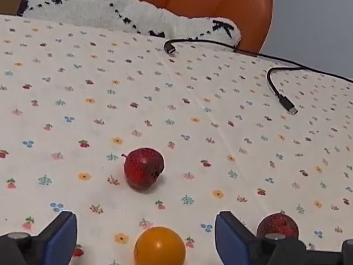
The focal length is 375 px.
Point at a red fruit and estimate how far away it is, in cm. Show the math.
Pixel: (143, 167)
Edges: (130, 186), (153, 148)
Size in pixels = sqrt((153 - 130)**2 + (186 - 148)**2) = 44 px
Actual size ~ 2.7 cm
Depth = focal length * actual size / size in pixels = 375 * 2.7 / 44 = 23.0 cm
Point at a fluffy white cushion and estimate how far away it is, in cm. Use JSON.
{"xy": [111, 7], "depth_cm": 74.0}
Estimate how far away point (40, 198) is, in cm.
19.9
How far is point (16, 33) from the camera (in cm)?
36.4
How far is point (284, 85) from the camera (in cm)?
45.1
